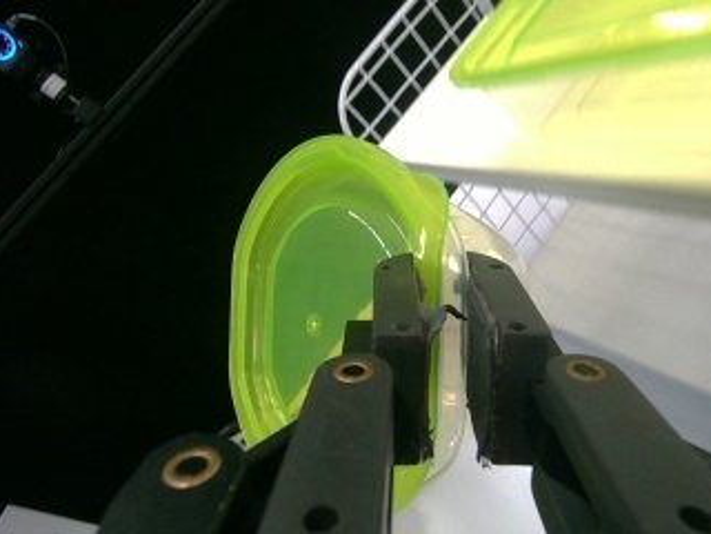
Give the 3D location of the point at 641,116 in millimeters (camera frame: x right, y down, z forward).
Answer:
(110, -58, 177)

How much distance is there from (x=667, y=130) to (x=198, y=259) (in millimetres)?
1108

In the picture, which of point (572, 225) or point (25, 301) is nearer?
point (572, 225)

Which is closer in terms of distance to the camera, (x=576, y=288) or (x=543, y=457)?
(x=543, y=457)

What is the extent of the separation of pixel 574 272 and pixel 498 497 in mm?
189

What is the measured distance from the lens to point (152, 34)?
3.349ft

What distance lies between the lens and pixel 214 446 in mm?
64

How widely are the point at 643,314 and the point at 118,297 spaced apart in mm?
1075

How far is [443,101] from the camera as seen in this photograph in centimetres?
32.2

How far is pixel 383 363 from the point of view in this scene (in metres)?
0.076

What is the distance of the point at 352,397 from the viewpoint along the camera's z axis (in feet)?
0.225

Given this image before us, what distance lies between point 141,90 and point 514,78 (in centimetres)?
102.9

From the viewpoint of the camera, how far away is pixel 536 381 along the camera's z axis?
0.075 meters

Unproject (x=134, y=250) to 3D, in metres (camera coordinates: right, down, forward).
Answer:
(-0.483, -0.037, 1.105)

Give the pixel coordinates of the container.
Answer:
(314, 290)

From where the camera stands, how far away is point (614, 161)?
0.575 ft

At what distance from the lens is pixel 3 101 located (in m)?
0.965

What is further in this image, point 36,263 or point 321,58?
point 321,58
